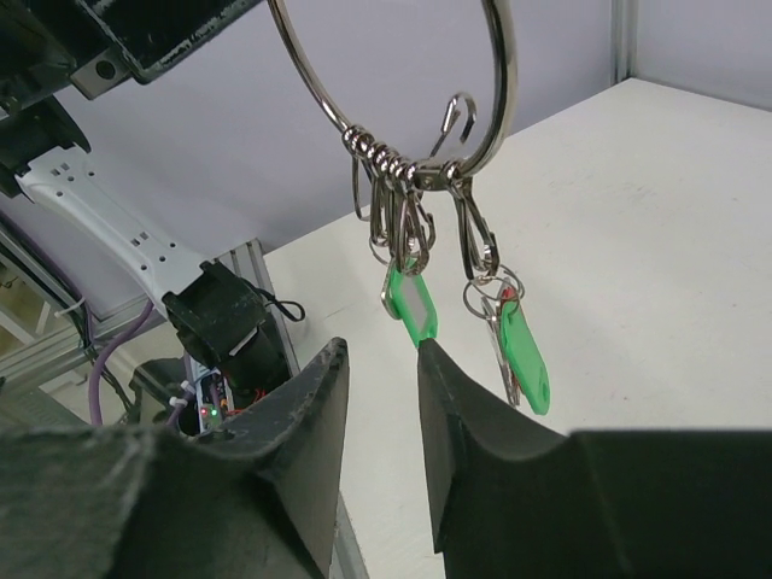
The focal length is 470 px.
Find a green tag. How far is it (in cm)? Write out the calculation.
Pixel: (408, 296)
Opposite edges: (392, 312), (430, 297)
Apparent span = sqrt((430 - 392)^2 + (312 - 297)^2) = 41 px
Physical span: about 1.4 cm
Distance = focal length * physical span / apparent span = 470 * 1.4 / 41 = 16.0 cm
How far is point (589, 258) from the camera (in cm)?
52.8
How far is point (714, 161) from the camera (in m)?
0.586
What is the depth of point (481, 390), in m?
0.100
